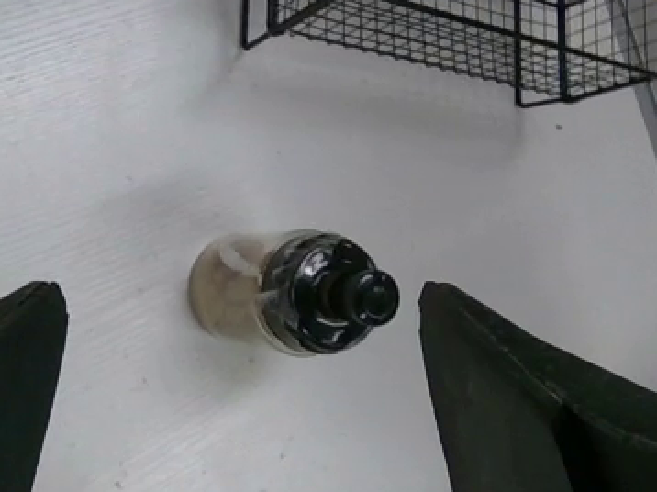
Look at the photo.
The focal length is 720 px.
How far is the pale black-capped bottle at (303, 290) from my fingertips? Use cm.
about 18.4 centimetres
